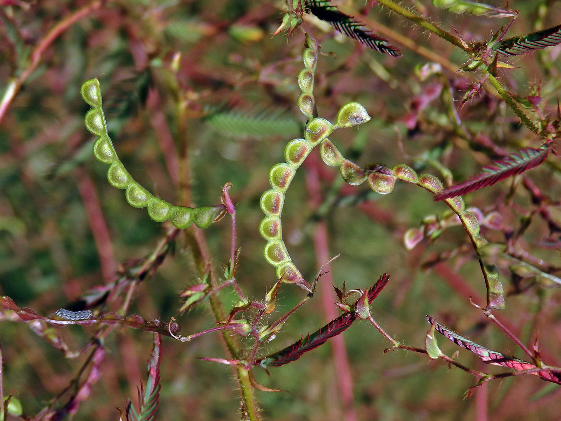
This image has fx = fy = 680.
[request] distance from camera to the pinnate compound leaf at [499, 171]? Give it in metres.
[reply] 0.114 metres.
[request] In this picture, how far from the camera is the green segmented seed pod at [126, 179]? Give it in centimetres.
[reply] 11.3 centimetres.
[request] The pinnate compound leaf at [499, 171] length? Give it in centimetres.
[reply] 2.1 centimetres.
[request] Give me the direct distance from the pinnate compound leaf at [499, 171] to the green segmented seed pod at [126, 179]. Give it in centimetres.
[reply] 6.2 centimetres.
